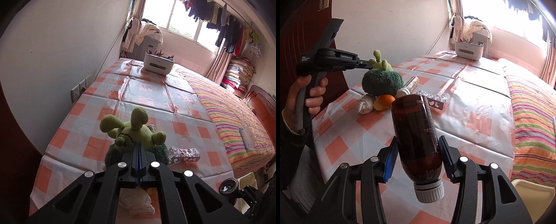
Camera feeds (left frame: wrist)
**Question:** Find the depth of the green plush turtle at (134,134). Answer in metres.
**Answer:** ~0.135 m

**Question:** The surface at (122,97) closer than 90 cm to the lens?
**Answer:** Yep

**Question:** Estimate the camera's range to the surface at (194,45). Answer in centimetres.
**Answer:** ~188.5 cm

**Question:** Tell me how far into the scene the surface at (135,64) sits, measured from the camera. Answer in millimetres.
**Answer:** ~732 mm

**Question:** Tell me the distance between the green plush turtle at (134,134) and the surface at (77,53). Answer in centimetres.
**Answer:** ~59.6 cm

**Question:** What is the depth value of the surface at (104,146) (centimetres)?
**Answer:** ~22.2 cm

